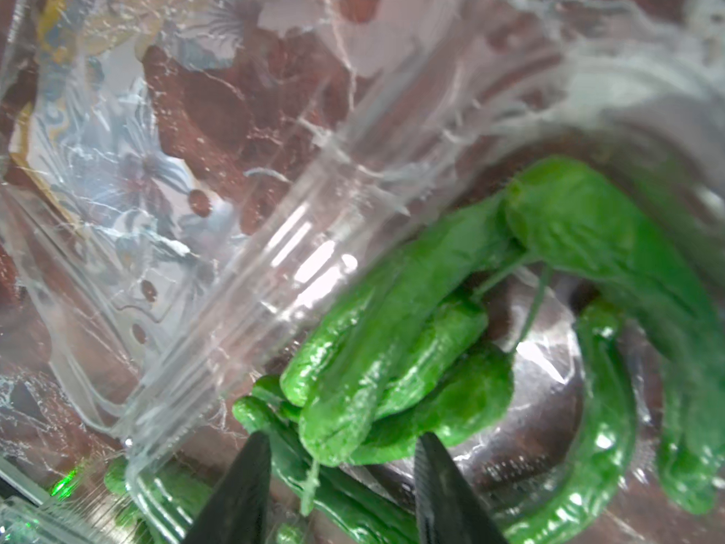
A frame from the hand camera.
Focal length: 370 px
Q: If the pepper at (574, 220) were slid right in the camera's view with the gripper held still, would the two get closer?
A: no
Q: Which direction in the camera image, left or right, would you advise sending the gripper so it ends up nearer the pepper at (574, 220)?
A: right
Q: Is a rightward sweep from the image centre the one that risks meeting the container at (530, 73)?
A: yes
